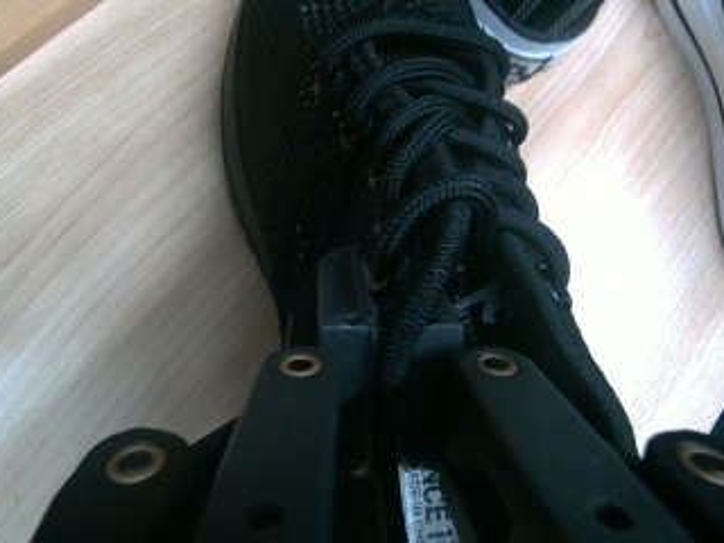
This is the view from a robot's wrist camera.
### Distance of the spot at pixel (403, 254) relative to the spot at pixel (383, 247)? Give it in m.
0.004 meters

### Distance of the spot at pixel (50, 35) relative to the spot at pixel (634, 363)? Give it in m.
0.268 meters

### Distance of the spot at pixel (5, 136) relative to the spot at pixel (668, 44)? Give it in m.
0.297 meters

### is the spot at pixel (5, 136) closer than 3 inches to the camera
no

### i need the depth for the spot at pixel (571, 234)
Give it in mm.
218 millimeters

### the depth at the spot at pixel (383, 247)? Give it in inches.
3.7 inches

